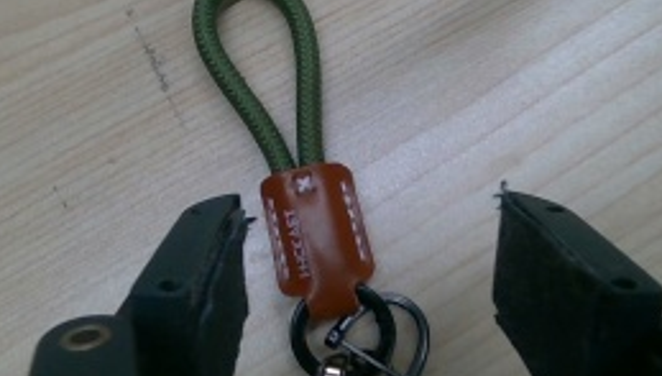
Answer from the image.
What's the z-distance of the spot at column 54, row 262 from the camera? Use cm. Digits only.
16.0
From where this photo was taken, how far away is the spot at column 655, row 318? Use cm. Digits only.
7.1
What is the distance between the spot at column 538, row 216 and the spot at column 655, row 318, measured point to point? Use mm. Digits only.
24
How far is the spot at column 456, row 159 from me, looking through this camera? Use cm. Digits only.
15.7
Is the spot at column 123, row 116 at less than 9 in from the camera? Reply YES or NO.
YES.
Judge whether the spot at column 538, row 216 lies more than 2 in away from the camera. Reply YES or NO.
YES.
